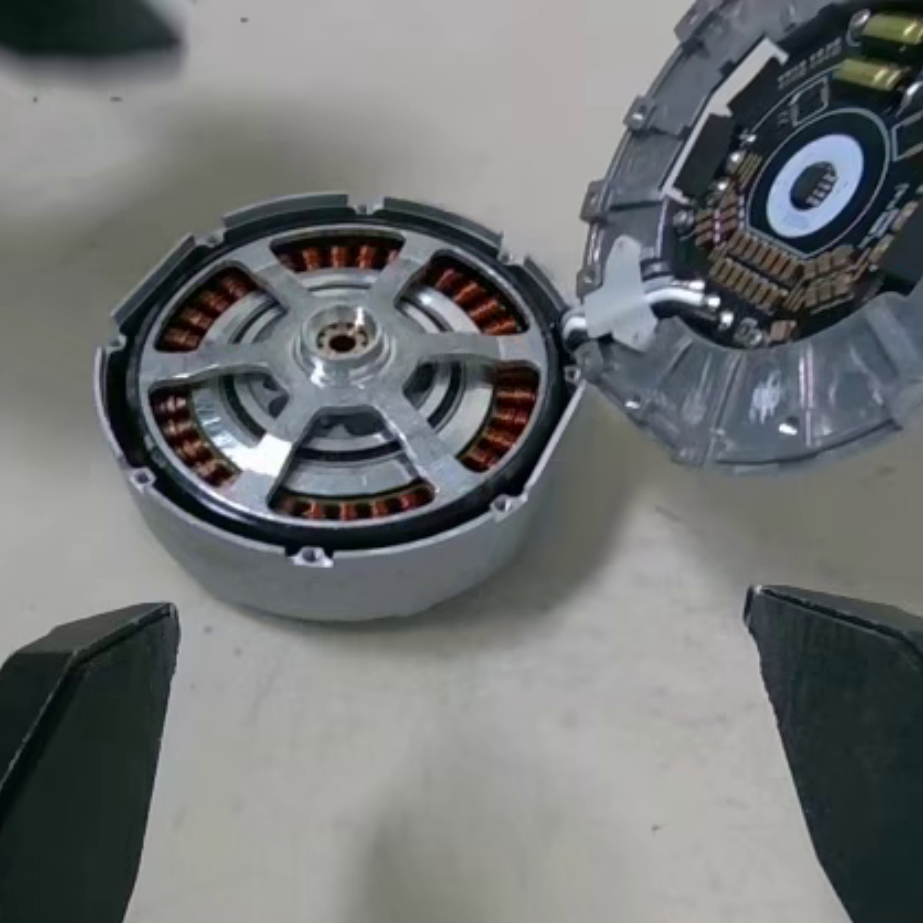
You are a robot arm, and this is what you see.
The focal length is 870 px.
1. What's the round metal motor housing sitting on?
a pale, flat surface
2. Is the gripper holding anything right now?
no, the jaws are open and empty
3. depth from camera for the spoked rotor near (334, 383)
I need it in centimetres.
The depth is 16 centimetres.
4. Ignore everything else; how wide is the spoked rotor near (334, 383)? I need it in centimetres.
Roughly 9 centimetres.
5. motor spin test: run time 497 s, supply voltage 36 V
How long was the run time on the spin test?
The run time was 497 s.
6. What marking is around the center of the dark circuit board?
There's a white ring around its center.
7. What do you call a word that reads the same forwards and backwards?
It's called a palindrome.
